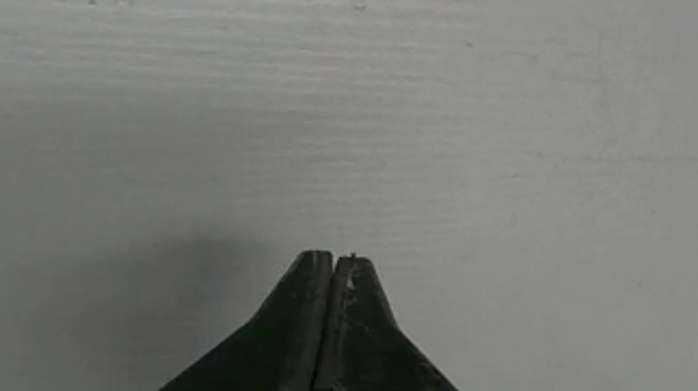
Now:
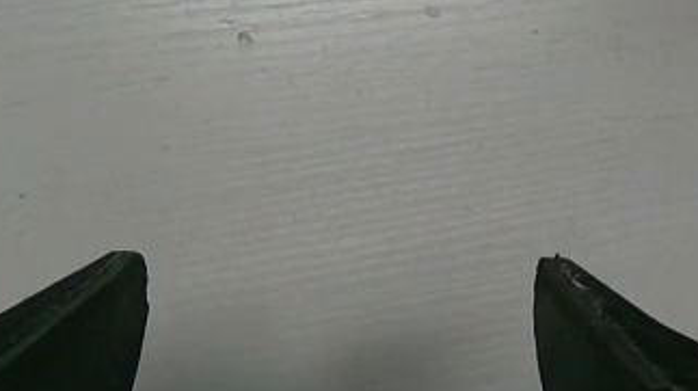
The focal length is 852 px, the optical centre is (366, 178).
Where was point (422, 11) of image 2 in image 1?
[345, 1]
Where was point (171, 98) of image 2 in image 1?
[23, 59]
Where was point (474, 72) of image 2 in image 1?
[392, 80]
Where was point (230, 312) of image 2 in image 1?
[71, 310]
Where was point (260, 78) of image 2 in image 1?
[138, 51]
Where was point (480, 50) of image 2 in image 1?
[404, 57]
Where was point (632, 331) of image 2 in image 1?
on the gripper
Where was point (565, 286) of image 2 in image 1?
on the gripper
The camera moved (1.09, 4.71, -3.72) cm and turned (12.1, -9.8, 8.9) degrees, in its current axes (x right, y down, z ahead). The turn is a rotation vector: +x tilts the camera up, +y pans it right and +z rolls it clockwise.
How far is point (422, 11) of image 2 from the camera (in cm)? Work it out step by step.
Same point in image 1: (345, 1)
Lens distortion: small
With the camera's turn undone = (345, 1) rotated by (-12.1, 9.8, -8.9) degrees = (477, 176)
Disparity in y = 176 - 11 = 165 px
Pixels from centre = 176 - 178 = -2 px
Depth = (focal length * move down - pixels from centre * move ahead) / disparity = (852 * 4.71 - (-2) * (-3.72)) / 165 = (4012.92 - 7.44) / 165 = 4005.48 / 165 = 24.3 cm
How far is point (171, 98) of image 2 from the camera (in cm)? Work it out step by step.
Same point in image 1: (23, 59)
Lens distortion: small
With the camera's turn undone = (23, 59) rotated by (-12.1, 9.8, -8.9) degrees = (183, 282)
Disparity in y = 282 - 98 = 184 px
Pixels from centre = 282 - 178 = 104 px
Depth = (focal length * move down - pixels from centre * move ahead) / disparity = (852 * 4.71 - 104 * (-3.72)) / 184 = (4012.92 - (-386.88)) / 184 = 4399.8 / 184 = 23.9 cm
